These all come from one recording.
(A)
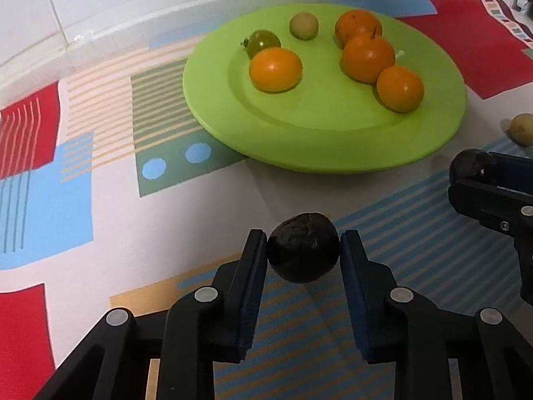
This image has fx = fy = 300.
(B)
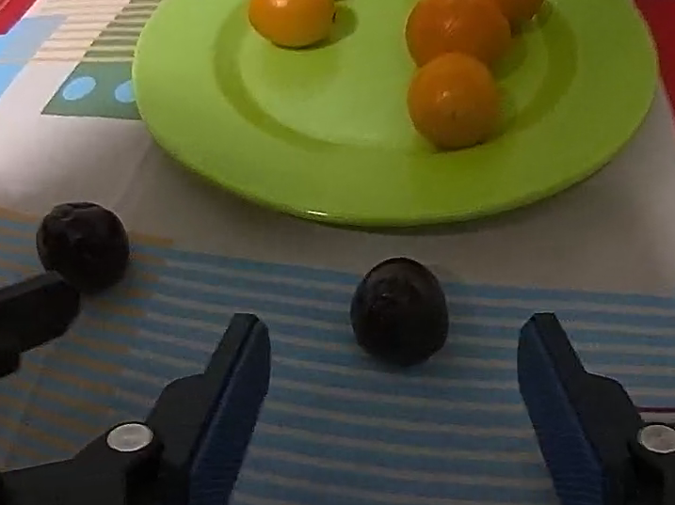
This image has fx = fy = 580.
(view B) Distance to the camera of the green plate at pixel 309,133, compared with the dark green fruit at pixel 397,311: farther.
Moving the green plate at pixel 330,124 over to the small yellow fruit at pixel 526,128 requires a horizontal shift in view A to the right.
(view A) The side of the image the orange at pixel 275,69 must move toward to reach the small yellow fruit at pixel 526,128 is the right.
